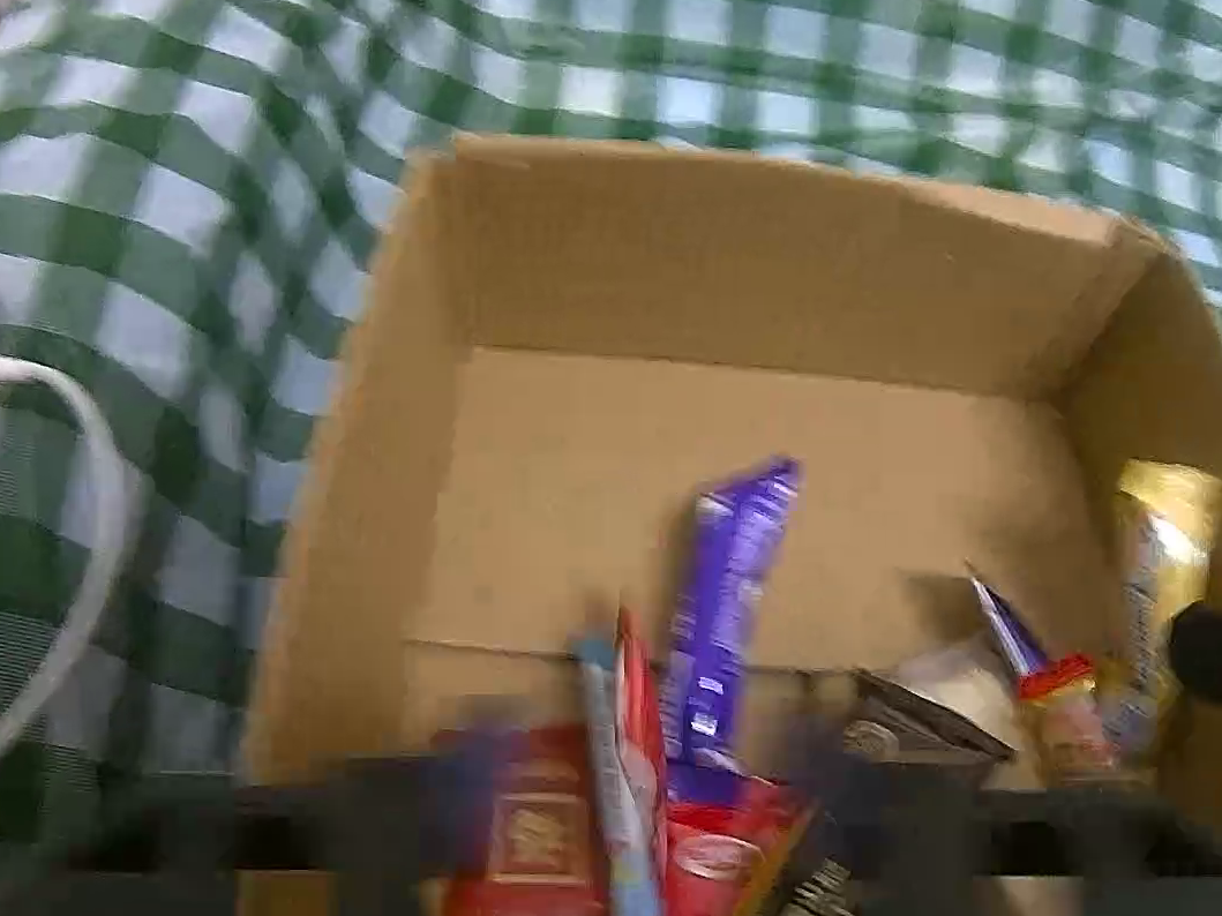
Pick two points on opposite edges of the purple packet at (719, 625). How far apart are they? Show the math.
Real size ≈ 9.8 cm
Edges: (691, 763), (752, 471)
Apparent size = √((752 − 691)² + (763 − 471)²) = 298 px
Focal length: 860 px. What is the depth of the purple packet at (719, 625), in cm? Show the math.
Depth = focal length × real size ÷ apparent size = 860 × 9.8 ÷ 298 = 28.3 cm
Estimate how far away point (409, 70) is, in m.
0.43
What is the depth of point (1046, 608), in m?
0.30
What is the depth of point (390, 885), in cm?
7.0
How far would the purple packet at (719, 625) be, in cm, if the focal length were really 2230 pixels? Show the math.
Depth = focal length × real size ÷ apparent size = 2230 × 9.8 ÷ 298 = 73.3 cm
